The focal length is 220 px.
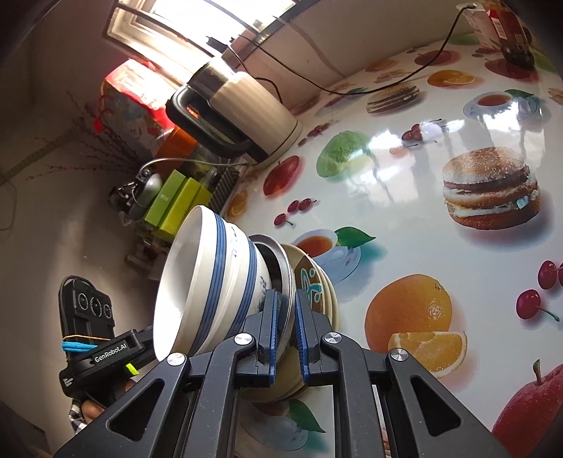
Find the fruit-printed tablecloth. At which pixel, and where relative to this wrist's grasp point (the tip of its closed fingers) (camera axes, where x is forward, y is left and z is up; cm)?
(404, 197), offset (3.7, -10.8, 7.4)

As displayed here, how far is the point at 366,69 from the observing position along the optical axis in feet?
1.140

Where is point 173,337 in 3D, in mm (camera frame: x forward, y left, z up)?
(145, 86, -78)

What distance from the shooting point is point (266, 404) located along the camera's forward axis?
0.160 metres

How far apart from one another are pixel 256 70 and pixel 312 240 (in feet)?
1.649

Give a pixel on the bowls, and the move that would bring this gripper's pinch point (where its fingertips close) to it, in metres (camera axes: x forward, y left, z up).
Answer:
(201, 278), offset (-0.032, 0.039, 0.018)

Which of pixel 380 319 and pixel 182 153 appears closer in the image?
pixel 380 319

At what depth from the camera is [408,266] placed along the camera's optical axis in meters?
0.138

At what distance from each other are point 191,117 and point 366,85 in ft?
1.058

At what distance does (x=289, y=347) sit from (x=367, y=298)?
0.069 meters

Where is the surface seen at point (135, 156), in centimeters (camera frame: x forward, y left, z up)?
(70.5, 60.5, 34.5)

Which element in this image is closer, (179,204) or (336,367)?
(336,367)

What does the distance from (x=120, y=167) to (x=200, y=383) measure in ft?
3.178

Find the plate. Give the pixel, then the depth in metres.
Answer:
[280, 262], 0.147 metres

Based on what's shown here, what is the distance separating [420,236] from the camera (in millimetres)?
141

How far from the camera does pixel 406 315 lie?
0.402 feet

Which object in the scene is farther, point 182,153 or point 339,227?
point 182,153

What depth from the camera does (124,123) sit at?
0.475 meters

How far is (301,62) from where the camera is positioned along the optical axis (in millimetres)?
397

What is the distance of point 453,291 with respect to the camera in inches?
4.12
